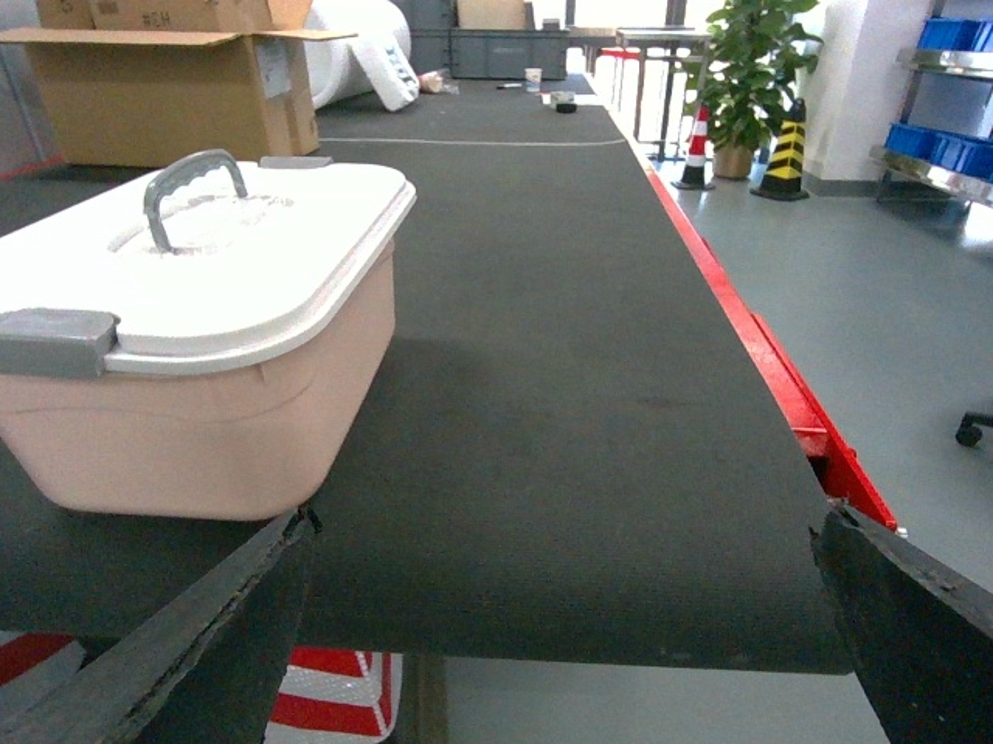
The box at pixel x=204, y=417: left or right of the hand? Answer in JSON.

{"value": "left"}

If the end effector travels 8 cm straight along where it's pointed, does it stop short of the box at pixel x=204, y=417? Answer in JSON.

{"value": true}

